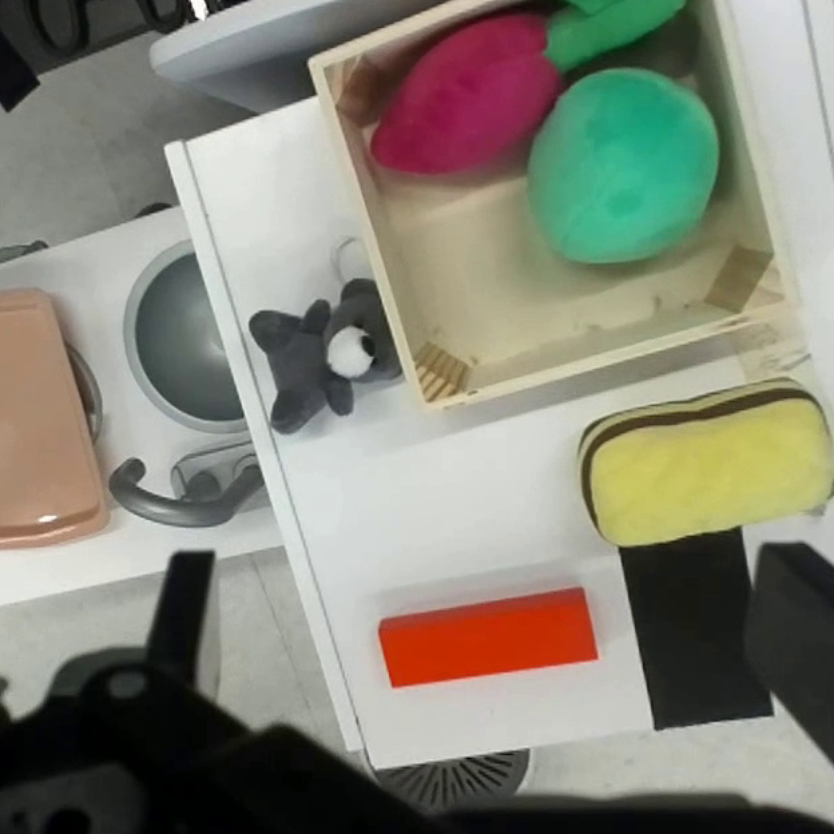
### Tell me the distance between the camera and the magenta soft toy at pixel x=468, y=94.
33.5 cm

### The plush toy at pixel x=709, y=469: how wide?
5.0 cm

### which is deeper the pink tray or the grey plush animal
The pink tray

